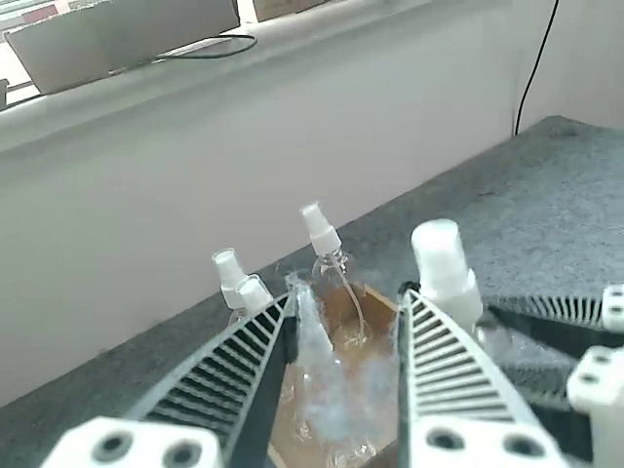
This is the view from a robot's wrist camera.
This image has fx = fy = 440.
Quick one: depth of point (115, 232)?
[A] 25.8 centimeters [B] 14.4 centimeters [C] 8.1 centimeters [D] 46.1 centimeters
[D] 46.1 centimeters

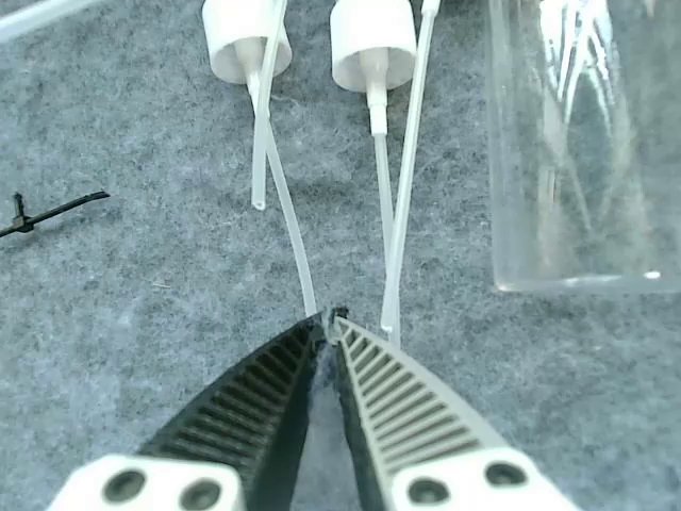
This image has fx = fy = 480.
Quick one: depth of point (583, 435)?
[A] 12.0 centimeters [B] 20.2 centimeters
[A] 12.0 centimeters

